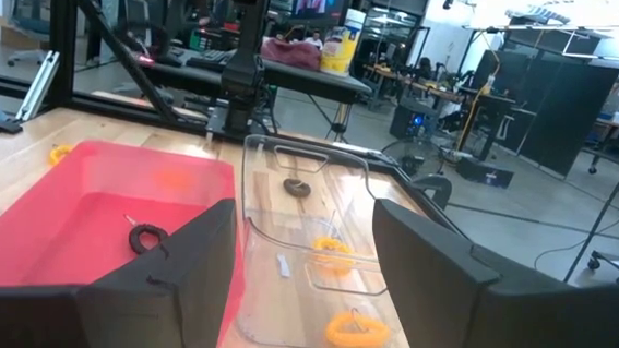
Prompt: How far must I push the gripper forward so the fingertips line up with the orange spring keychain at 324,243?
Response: 28.9 cm forward.

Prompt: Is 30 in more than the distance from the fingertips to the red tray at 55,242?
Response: yes

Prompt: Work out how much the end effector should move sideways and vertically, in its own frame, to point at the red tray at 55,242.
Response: It's 23.1 cm left and 15.0 cm down.

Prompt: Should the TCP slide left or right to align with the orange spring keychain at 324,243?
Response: Right, no doubt.

